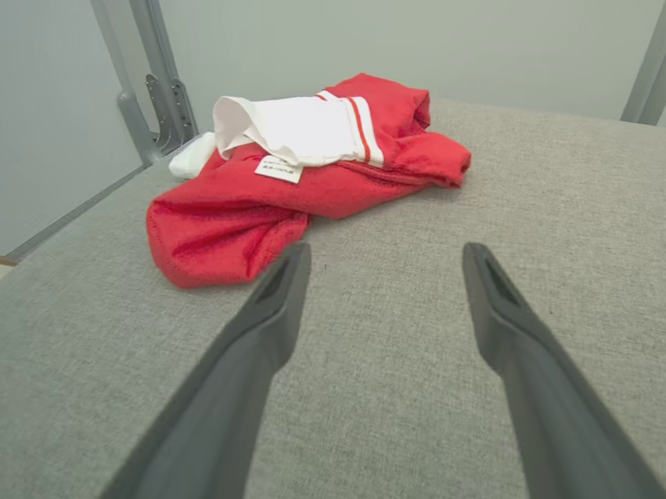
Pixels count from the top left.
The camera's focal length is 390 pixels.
> Distance, the spot at (10,201) to the small white label @ (278,169)?
0.691 metres
> Compared to the spot at (206,376), how much farther from the lens is the spot at (10,201)?
0.621 metres
> From the camera, how far is the small white label @ (278,169)?
0.232 metres
> Need to know if the spot at (590,47) is further from the camera than the spot at (400,61). Reply YES or NO.
NO
